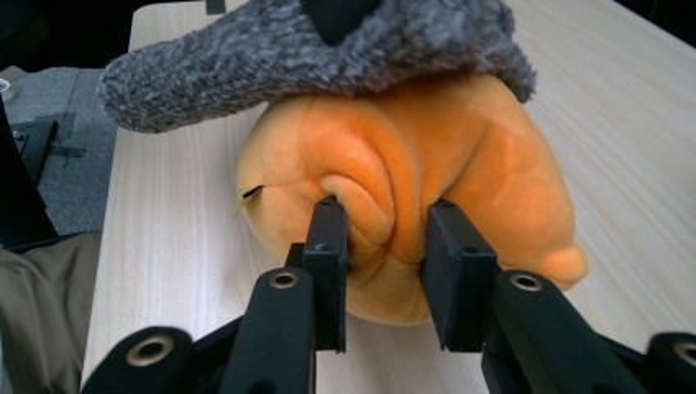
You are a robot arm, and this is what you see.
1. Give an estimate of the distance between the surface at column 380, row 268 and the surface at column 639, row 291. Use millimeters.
They're about 200 mm apart.
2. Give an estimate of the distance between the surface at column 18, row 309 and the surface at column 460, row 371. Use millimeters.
They're about 301 mm apart.
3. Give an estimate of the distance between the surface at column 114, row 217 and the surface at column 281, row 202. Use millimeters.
They're about 173 mm apart.
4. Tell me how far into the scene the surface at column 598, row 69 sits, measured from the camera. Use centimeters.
Depth: 36.4 cm.
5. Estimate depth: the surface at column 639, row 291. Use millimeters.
That's 208 mm.
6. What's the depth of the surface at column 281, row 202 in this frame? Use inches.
Looks like 4.1 in.
